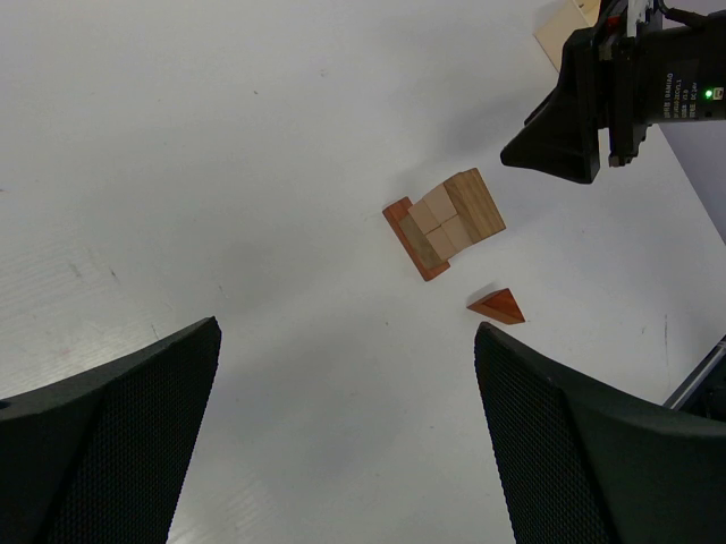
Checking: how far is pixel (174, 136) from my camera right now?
Depth: 409 mm.
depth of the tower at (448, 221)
It's about 397 mm away.
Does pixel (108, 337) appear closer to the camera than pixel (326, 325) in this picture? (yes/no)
Yes
